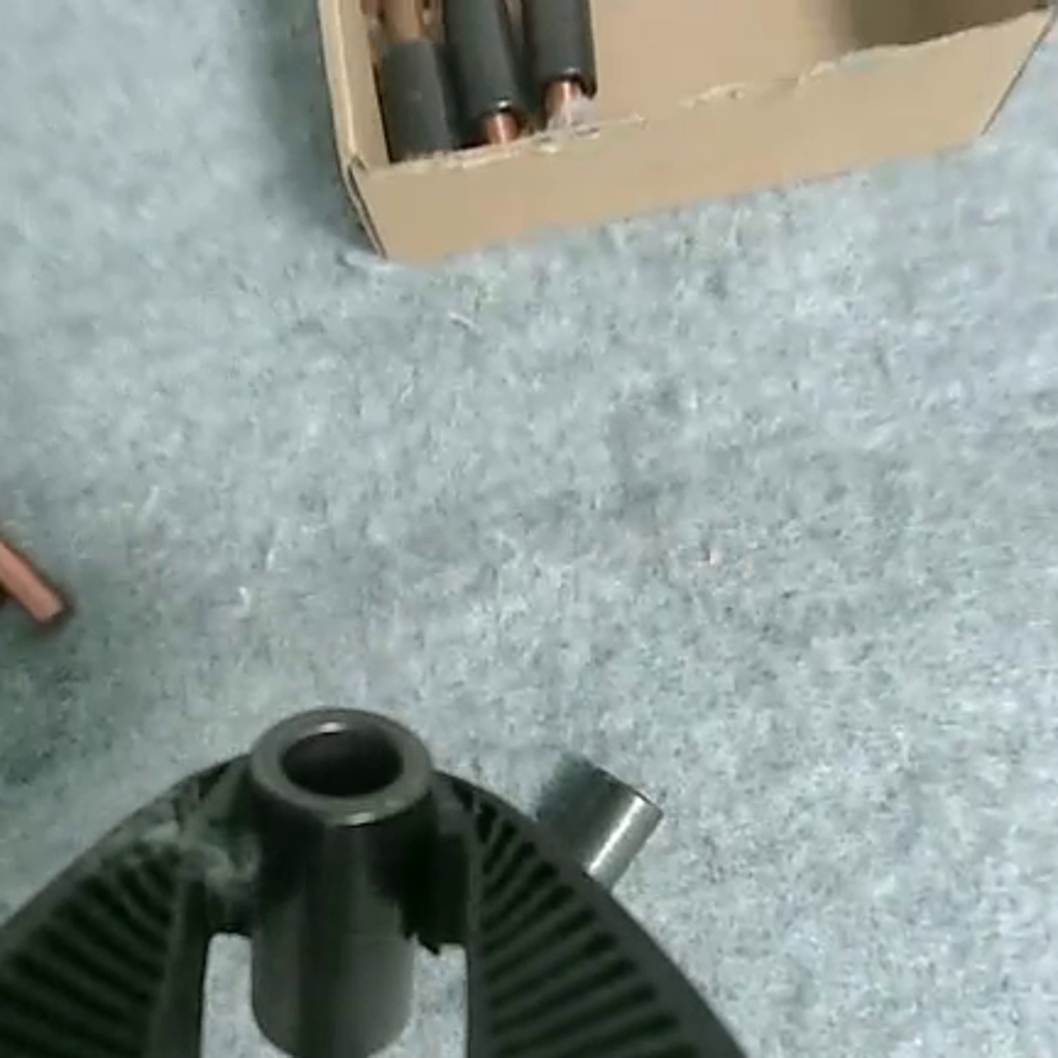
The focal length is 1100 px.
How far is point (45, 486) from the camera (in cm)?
30.4
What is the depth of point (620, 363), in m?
0.285
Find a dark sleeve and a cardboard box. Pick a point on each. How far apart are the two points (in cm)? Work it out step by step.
Dark sleeve: pixel (336, 895), depth ≈ 11.2 cm
Cardboard box: pixel (684, 135), depth ≈ 26.3 cm
Offset across the image ≈ 15.7 cm
Depth offset = 26.3 - 11.2 = 15.1 cm
Straight-line distance = √(offset across the image² + depth offset²) = √(15.7² + 15.1²) = 21.8 cm
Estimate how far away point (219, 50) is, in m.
0.328
